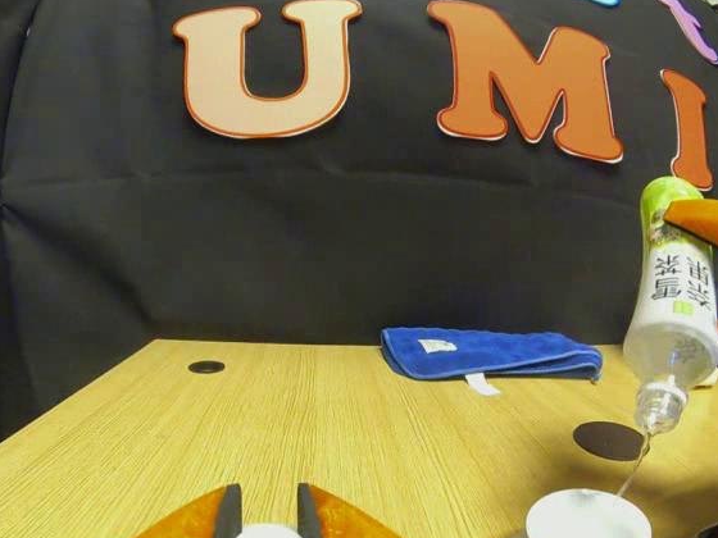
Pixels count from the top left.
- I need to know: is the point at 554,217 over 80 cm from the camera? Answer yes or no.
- no
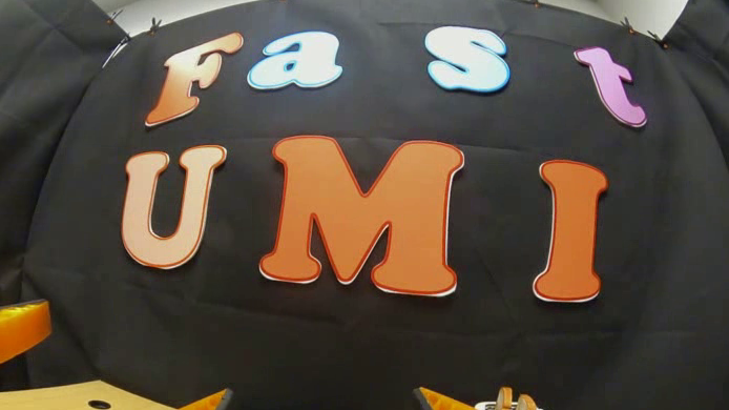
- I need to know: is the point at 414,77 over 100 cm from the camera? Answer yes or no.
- no
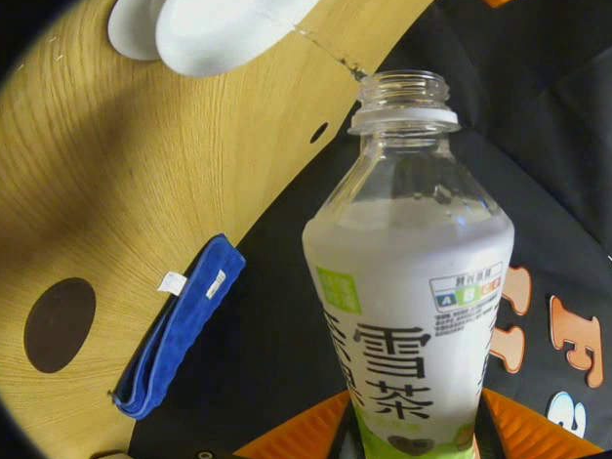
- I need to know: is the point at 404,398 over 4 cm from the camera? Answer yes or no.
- yes
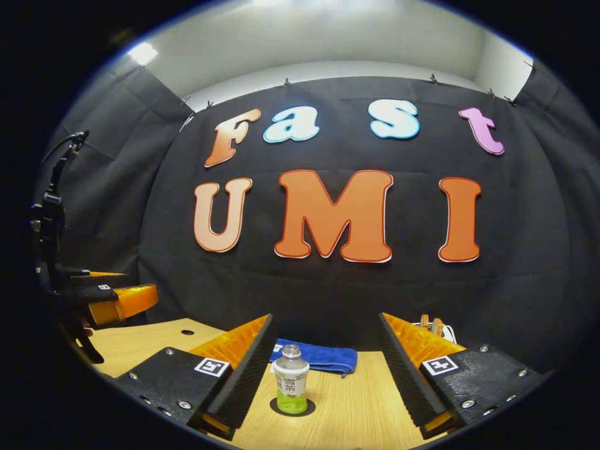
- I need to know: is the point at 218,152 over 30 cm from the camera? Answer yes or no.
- yes
